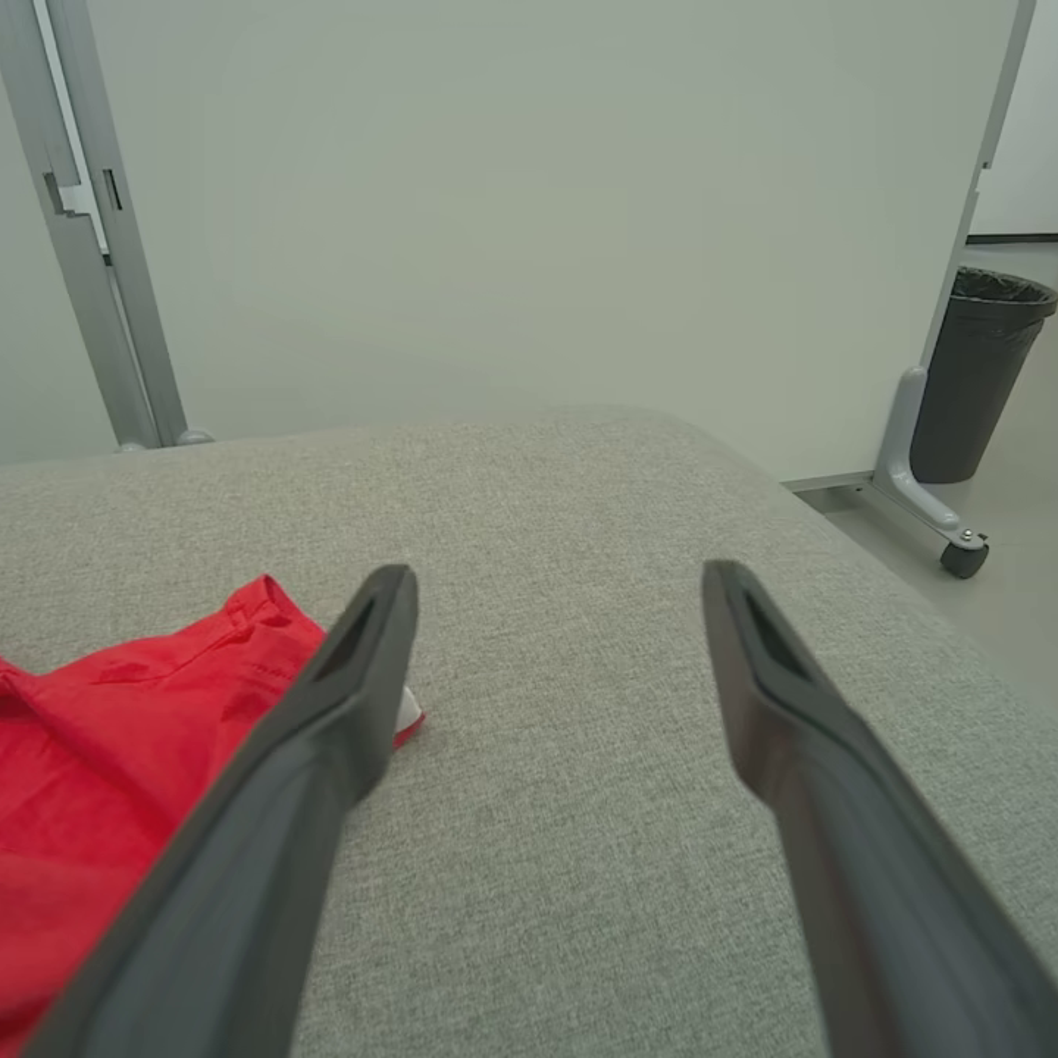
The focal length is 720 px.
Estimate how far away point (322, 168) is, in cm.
67.4
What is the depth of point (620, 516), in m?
0.377
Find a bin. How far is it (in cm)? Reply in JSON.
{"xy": [999, 306], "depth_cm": 104.6}
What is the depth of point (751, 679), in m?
0.083
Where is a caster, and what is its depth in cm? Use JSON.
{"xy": [961, 560], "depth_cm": 98.9}
